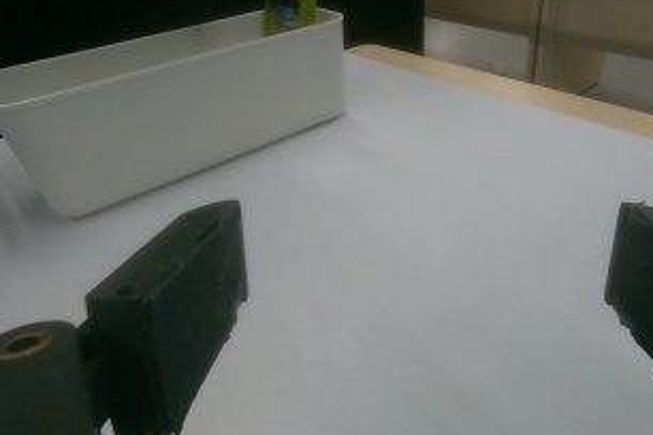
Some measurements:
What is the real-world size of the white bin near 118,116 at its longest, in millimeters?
258 millimeters
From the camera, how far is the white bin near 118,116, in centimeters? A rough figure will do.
32 centimeters
